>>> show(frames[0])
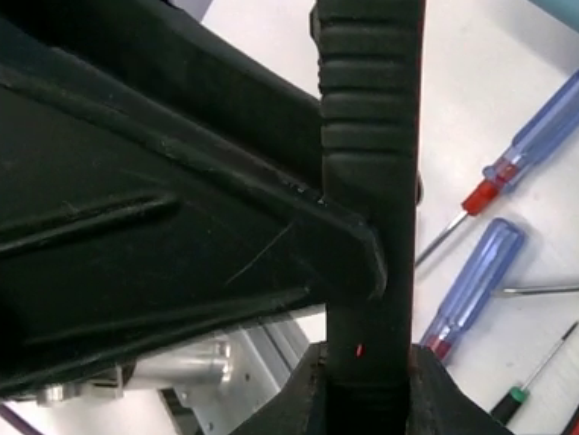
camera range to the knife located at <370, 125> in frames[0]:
99 millimetres
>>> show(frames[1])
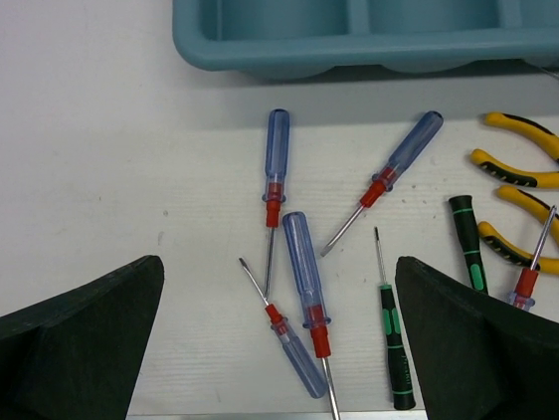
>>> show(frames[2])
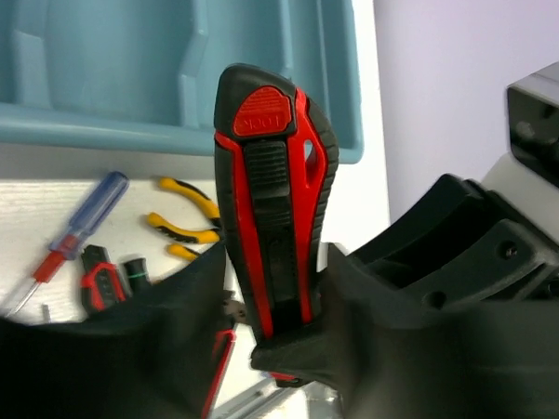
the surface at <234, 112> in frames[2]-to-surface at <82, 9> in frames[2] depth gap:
189 millimetres
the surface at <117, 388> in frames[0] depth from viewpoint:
415 millimetres
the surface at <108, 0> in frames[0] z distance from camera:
137 millimetres
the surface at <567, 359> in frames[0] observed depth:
293 millimetres
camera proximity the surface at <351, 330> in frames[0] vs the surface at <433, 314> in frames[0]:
the surface at <351, 330> in frames[0]
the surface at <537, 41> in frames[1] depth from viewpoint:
256 millimetres
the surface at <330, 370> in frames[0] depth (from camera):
115 millimetres
